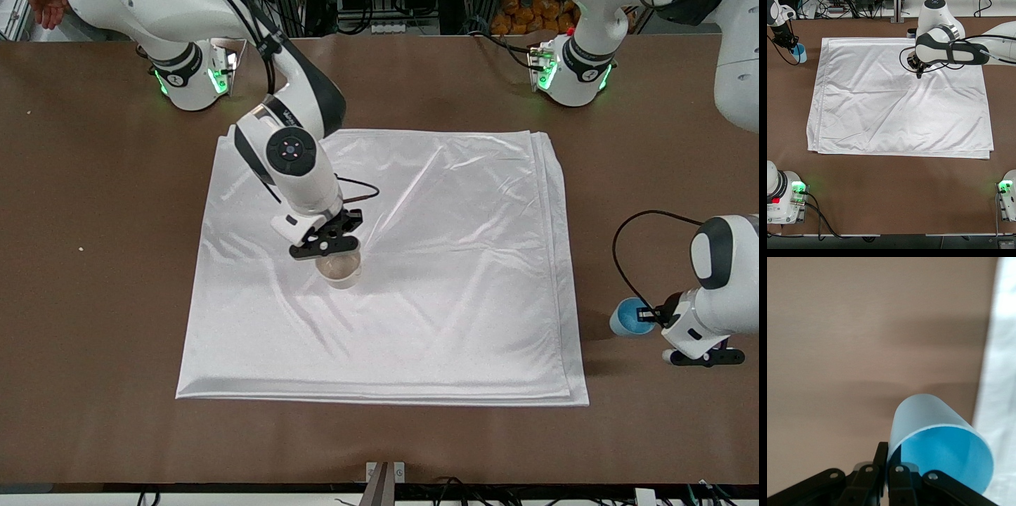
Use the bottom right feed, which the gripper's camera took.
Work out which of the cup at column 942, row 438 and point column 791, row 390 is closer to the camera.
The cup at column 942, row 438.
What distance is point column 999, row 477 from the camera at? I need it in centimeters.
26.2 cm.
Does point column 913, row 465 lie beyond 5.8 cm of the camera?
Yes.
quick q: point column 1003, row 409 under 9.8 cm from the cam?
No.
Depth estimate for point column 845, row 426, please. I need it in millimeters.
268 mm.
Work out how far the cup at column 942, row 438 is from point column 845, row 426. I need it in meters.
0.128 m.
